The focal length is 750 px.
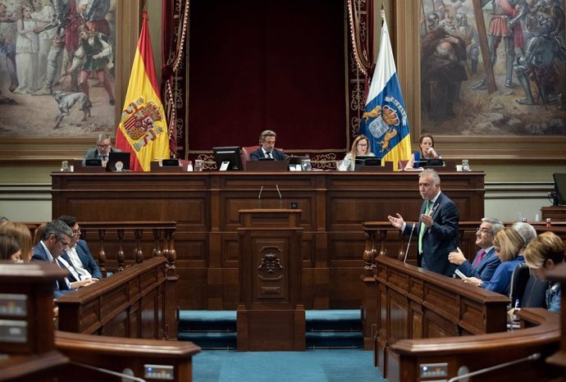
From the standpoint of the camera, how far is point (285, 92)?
12117mm

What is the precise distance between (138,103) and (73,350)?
8682mm

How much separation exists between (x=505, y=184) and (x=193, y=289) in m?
5.64

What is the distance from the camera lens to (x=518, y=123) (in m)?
11.7

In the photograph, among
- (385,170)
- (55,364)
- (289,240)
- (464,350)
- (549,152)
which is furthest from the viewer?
(549,152)

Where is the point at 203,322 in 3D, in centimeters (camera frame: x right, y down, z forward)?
(-82, 134, 763)

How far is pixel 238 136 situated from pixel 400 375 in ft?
31.4

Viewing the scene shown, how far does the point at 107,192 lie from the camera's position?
861 cm

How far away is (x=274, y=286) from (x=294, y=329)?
47 centimetres

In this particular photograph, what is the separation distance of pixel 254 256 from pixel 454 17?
6.22m

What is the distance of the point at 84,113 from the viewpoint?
11.4m

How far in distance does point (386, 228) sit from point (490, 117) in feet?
16.7

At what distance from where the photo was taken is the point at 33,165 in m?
11.3

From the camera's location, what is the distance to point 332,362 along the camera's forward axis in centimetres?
686

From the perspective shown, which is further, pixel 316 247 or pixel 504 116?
pixel 504 116

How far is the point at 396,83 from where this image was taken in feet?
36.3

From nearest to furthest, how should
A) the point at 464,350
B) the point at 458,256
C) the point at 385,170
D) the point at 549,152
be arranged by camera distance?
the point at 464,350 < the point at 458,256 < the point at 385,170 < the point at 549,152

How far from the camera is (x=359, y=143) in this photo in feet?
32.2

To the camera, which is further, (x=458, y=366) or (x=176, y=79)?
(x=176, y=79)

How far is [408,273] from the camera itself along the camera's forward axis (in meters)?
5.45

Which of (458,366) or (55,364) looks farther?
(458,366)

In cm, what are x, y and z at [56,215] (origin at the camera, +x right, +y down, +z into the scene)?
(-258, 28, 851)

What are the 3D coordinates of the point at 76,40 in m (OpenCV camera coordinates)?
(-3.17, -2.31, 11.47)
